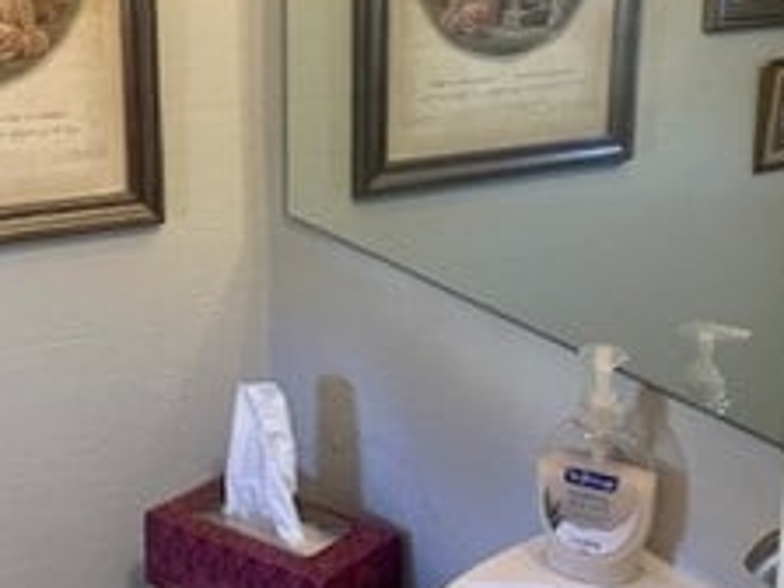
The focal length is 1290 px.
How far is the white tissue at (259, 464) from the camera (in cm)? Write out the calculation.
Edge pixels: (270, 381), (282, 544)
Real span ≈ 19.3 cm
Apparent span = √((282 − 270)² + (544 − 381)²) = 163 px
Depth = focal length × real span / apparent span = 1290 × 19.3 / 163 = 152.7 cm
